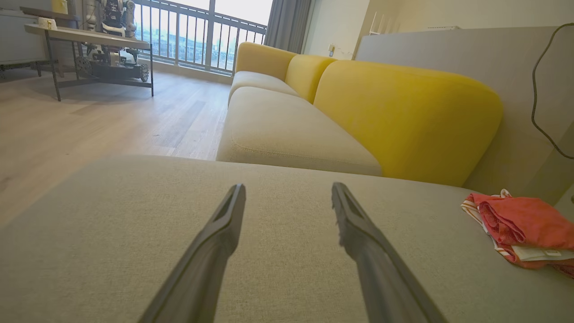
Give the depth of the yellow sofa @ (403, 112) relative to the camera. Answer in m. No need to be exact.
Around 0.79 metres.
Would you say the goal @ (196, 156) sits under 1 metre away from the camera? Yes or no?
No goal in this image.
Depth comparison between point (519, 298) and point (215, 88): which is farther?
Point (215, 88).
Depth-wise, how much farther is point (89, 22) than point (299, 293), in m? No need to be exact.
Around 1.79 metres.
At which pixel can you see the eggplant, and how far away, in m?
Can't see any eggplant.
